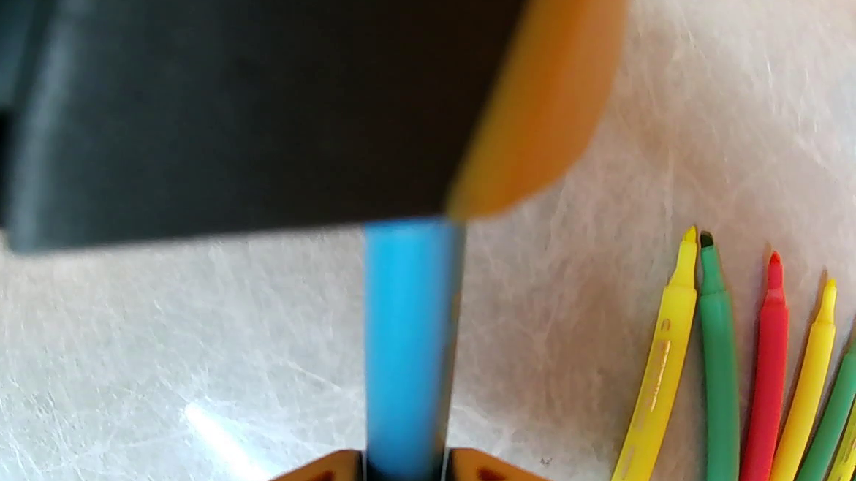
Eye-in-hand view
Will the fingertips go beyond the red marker located at (x=773, y=317) if the gripper is pushed forward 4 centimeters? Yes or no? no
With a reach of 9 centimeters from the fingertips, would the gripper be unable to touch the yellow marker located at (x=678, y=301) without moving the arm? Yes or no? yes
Along the camera's axes, how far is it from the red marker located at (x=773, y=317) to the green marker located at (x=714, y=304) in each of left/right, up/down and forward/back? [cm] 3.6 to the left / 0.9 up / 0.3 forward
